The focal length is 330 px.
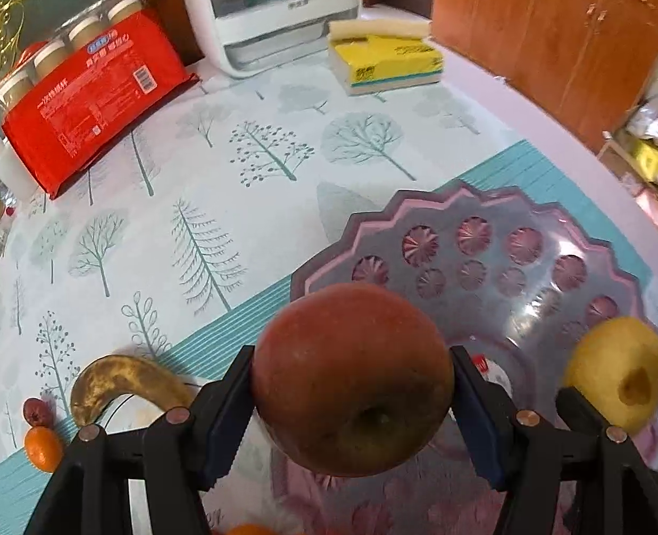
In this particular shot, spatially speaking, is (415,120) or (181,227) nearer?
(181,227)

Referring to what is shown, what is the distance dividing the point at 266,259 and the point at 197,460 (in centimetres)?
22.2

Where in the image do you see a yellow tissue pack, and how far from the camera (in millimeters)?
(383, 62), 339 millimeters

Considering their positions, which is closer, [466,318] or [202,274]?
[466,318]

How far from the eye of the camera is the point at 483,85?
38.2 centimetres

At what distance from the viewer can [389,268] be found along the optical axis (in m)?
0.21

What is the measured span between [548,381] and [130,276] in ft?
1.24

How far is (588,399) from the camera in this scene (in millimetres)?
110

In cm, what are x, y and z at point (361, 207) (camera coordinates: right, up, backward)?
(2.9, 5.4, -29.0)

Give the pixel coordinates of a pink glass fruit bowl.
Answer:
(463, 248)

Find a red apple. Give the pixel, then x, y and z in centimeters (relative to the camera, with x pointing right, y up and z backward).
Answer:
(351,381), at (0.5, -2.8, -7.5)

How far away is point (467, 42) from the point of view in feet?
4.99

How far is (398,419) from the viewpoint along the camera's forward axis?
82 mm

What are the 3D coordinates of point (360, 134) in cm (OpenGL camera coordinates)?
(3.4, 14.5, -33.7)

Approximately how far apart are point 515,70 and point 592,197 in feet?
5.46

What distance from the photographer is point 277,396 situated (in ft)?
0.26

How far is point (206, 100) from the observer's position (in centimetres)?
40.5

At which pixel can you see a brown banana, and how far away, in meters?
(122,381), 0.204 meters

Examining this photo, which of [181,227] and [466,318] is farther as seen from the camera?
[181,227]

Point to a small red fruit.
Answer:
(35,412)

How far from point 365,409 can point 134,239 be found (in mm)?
314

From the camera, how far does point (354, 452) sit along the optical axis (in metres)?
0.08
